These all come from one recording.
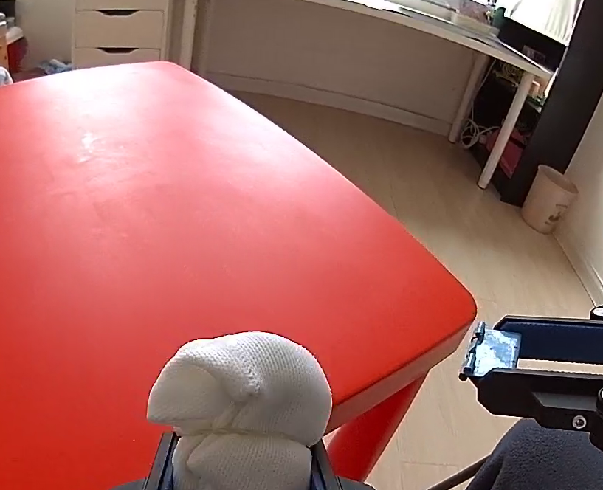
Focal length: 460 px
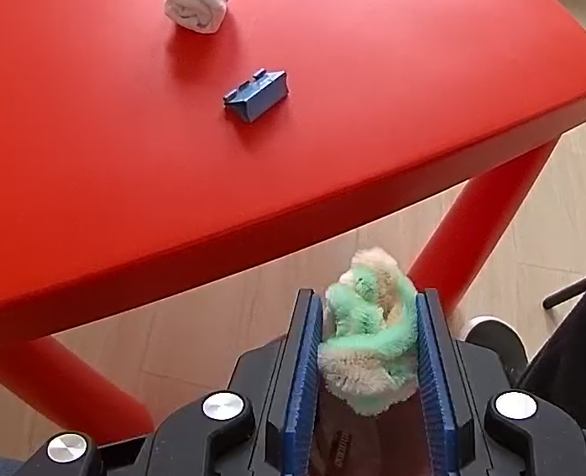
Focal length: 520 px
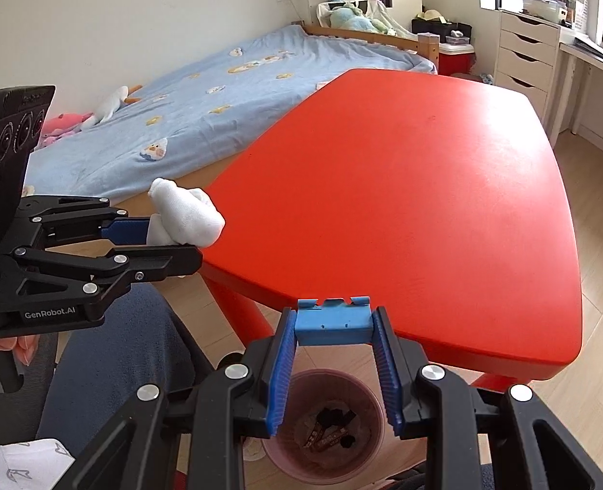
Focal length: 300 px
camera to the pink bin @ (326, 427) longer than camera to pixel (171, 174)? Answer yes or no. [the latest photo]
No.
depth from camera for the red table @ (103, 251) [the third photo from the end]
0.35 m.
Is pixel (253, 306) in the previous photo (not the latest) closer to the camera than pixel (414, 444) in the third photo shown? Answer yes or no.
No.
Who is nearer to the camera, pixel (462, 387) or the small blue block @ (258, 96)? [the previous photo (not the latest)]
Pixel (462, 387).
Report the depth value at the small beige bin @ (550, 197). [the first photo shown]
1.64 m.
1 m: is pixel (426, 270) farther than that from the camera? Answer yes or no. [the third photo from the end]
No.
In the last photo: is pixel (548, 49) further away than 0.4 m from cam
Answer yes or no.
Yes.
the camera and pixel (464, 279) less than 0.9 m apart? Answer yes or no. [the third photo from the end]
No.
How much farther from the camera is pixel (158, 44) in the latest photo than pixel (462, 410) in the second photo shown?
1.22 m.
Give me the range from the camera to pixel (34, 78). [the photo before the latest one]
0.27 m.
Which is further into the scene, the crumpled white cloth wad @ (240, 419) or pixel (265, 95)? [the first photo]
Pixel (265, 95).
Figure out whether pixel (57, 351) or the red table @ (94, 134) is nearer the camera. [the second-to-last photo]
The red table @ (94, 134).
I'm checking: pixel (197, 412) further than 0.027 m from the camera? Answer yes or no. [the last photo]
Yes.
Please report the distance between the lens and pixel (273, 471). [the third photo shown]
0.53 m.
